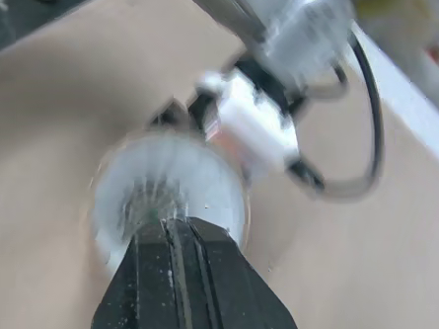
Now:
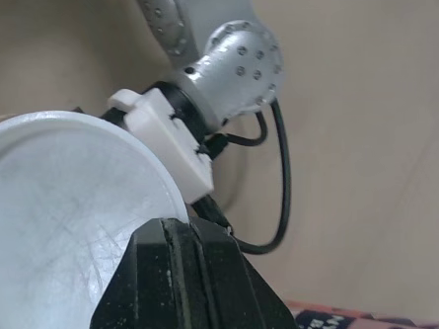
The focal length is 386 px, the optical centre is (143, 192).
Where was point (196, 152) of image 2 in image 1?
moved
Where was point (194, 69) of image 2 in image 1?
moved
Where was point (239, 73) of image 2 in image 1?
moved
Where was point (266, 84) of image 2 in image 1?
moved
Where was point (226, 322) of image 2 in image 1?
on the gripper
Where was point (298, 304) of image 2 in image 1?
out of view
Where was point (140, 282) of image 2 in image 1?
on the gripper
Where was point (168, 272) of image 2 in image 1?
on the gripper
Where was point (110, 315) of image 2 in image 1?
on the gripper
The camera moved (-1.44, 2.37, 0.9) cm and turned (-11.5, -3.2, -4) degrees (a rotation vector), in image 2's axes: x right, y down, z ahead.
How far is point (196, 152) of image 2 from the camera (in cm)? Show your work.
In image 1: it moved, so can't triangulate
Depth by eye: about 17.8 cm
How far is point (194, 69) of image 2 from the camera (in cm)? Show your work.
In image 1: it moved, so can't triangulate
Depth by eye: about 22.1 cm
